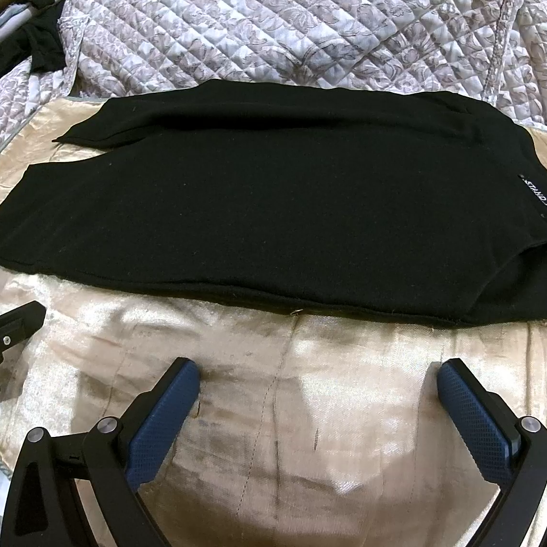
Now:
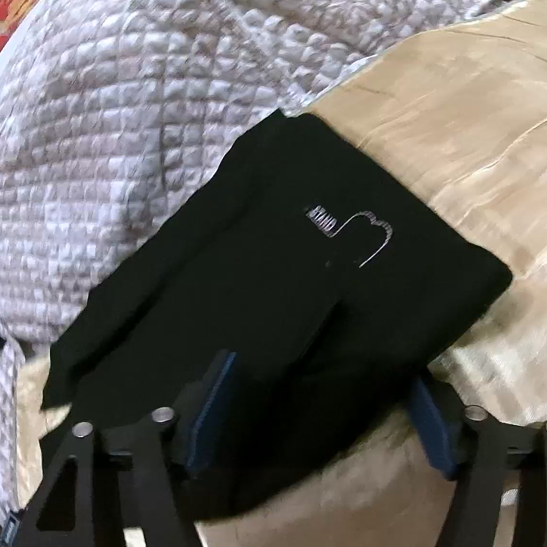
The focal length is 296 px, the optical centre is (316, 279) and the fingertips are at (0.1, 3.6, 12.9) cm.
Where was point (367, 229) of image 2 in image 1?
out of view
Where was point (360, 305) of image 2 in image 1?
out of view
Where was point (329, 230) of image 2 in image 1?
[542, 200]
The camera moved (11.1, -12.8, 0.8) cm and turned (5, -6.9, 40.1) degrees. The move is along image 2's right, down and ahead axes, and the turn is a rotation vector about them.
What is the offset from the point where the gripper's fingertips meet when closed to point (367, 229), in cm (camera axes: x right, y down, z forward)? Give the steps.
Same point in image 1: out of view, so can't triangulate
Depth by eye ~ 14.1 cm
Right of the camera = (x - centre x) * depth / focal length = (367 - 316) * 14.1 / 296 = 2.4 cm
Down from the camera = (y - centre y) * depth / focal length = (229 - 279) * 14.1 / 296 = -2.4 cm
Offset = (right, down, depth) - fingertips = (2.4, -2.4, 14.1) - (0.1, 3.6, 12.9) = (2.3, -6.0, 1.2) cm
If I closed now, would that point be between the fingertips? no
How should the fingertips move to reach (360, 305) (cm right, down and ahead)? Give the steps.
Same point in image 1: out of view, so can't triangulate
Depth by eye ~ 12.0 cm
Right of the camera = (x - centre x) * depth / focal length = (360 - 316) * 12.0 / 296 = 1.8 cm
Down from the camera = (y - centre y) * depth / focal length = (305 - 279) * 12.0 / 296 = 1.1 cm
Offset = (right, down, depth) - fingertips = (1.8, 1.1, 12.0) - (0.1, 3.6, 12.9) = (1.7, -2.5, -0.9) cm
If I closed now, would that point be between the fingertips? no
